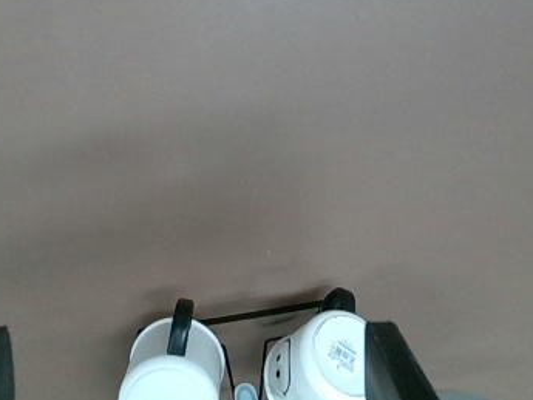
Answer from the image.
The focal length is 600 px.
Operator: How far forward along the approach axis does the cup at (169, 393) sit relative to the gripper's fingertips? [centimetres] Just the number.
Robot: 32.7
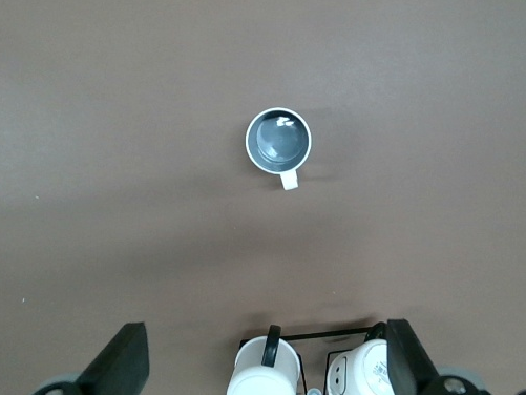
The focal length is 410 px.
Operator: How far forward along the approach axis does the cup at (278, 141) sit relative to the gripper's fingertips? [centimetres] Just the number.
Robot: 44.2
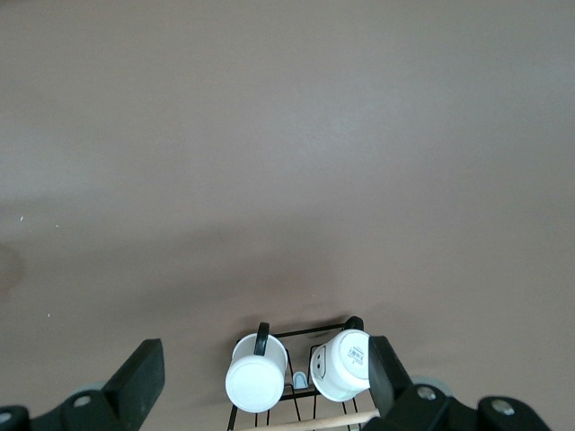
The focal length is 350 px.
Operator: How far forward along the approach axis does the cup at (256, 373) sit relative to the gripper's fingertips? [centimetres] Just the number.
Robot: 32.7
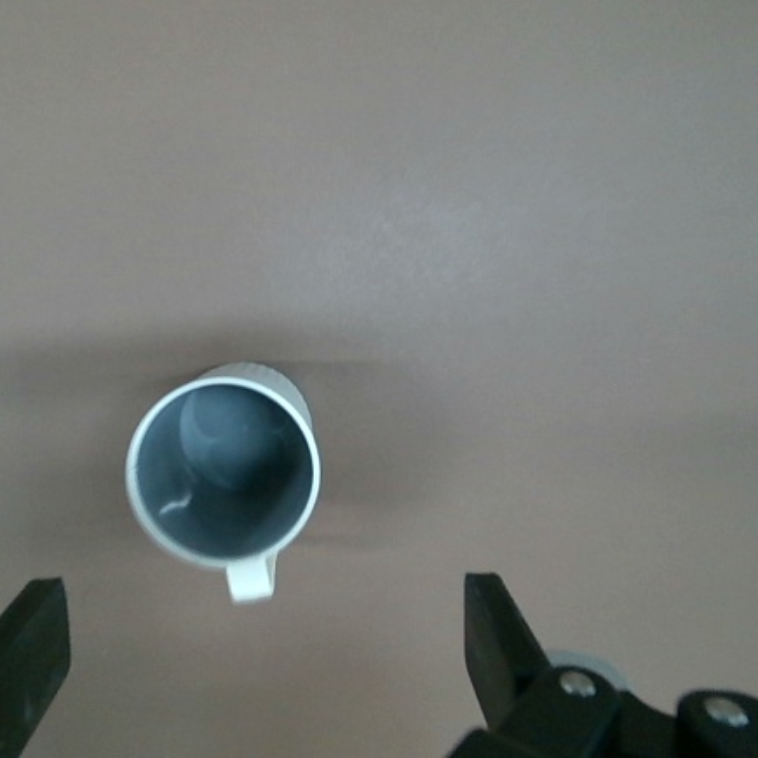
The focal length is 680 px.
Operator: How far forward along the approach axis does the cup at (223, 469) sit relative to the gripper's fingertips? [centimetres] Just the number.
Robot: 21.3
